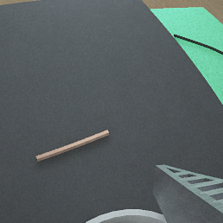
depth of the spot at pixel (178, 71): 28 cm
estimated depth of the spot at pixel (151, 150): 21 cm
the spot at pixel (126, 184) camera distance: 19 cm
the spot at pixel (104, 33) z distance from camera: 30 cm
